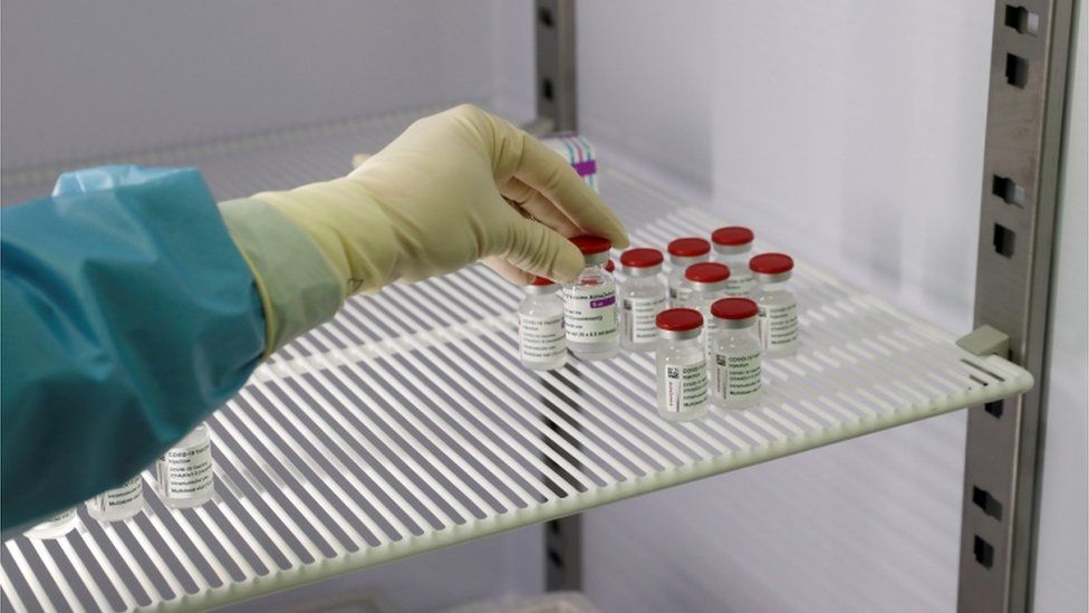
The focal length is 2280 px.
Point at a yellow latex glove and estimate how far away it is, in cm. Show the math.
Position in the image: (451, 206)
Opposite edges: (257, 199), (601, 202)
Span in pixels = sqrt((601 - 257)**2 + (202 - 199)**2) = 344 px
Actual span ~ 13.2 cm
Distance from the camera = focal length * actual span / span in pixels = 2280 * 13.2 / 344 = 87.5 cm
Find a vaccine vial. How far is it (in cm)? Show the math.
Position in the image: (591, 304)
Opposite edges: (591, 237), (591, 358)
Span in pixels = 358 - 237 = 121 px
Actual span ~ 5.2 cm
Distance from the camera = focal length * actual span / span in pixels = 2280 * 5.2 / 121 = 98.0 cm
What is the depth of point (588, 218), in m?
0.95
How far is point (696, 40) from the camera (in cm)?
113.6
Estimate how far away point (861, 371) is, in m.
0.94
